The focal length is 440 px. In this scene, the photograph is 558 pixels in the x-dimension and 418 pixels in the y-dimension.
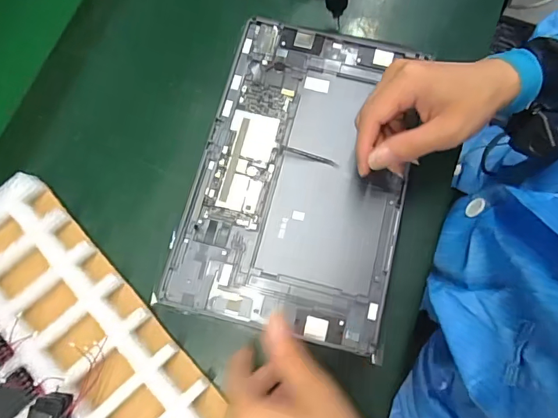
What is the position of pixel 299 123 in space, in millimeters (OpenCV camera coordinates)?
(18, -72, 364)

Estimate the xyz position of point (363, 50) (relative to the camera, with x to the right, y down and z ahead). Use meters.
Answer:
(0.075, -0.140, 0.373)

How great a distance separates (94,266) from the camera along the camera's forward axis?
14.47 inches

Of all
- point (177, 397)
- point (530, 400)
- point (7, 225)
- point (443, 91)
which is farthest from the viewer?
point (7, 225)

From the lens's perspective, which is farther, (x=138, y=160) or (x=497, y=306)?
(x=138, y=160)

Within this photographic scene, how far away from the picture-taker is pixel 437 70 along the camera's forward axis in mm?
287

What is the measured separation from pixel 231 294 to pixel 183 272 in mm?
40

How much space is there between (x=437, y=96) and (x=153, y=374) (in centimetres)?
28.2

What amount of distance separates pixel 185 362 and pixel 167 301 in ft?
0.175

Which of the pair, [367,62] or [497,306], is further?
[367,62]

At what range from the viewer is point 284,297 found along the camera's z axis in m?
0.337

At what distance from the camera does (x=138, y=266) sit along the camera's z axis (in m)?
0.372

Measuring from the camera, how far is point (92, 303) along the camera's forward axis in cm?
34.4

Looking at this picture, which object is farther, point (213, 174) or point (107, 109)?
point (107, 109)

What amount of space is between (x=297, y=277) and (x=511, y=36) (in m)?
0.950

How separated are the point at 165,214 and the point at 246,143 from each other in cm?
9.9

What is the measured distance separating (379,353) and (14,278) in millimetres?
294

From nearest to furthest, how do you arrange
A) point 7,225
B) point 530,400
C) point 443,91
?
point 530,400
point 443,91
point 7,225

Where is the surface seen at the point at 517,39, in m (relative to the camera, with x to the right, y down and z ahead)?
(0.568, -0.405, 0.983)

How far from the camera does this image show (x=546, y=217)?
0.235 m

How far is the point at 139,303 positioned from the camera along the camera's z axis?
1.189 feet

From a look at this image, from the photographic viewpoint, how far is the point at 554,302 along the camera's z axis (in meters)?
0.218

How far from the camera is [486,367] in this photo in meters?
0.277
